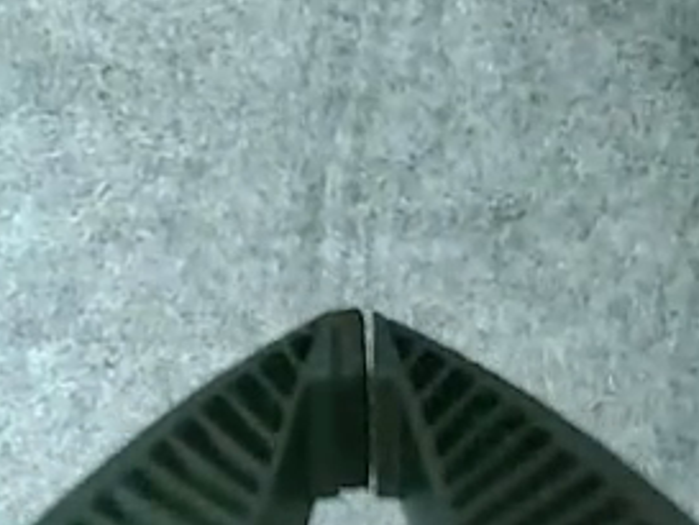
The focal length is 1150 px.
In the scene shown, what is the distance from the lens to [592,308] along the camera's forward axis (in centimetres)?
25.7

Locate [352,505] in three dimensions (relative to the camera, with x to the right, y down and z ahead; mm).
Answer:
(1, 55, 271)

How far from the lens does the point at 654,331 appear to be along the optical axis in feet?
0.84

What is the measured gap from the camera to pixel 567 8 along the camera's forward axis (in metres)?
0.25

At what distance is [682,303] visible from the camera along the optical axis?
0.834 feet

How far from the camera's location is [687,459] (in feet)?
0.85

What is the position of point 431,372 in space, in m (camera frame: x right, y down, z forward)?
(0.009, 0.012, 0.124)

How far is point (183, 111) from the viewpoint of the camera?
262 mm

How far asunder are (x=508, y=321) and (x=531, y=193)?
0.03 metres

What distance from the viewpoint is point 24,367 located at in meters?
0.28

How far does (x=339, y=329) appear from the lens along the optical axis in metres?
0.13

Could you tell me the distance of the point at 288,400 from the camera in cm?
11.8

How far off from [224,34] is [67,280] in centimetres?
6.7

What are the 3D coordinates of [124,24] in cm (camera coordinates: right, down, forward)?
(-5.1, -5.3, 26.0)

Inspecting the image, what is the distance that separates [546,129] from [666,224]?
3.4 cm

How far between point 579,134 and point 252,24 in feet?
0.25
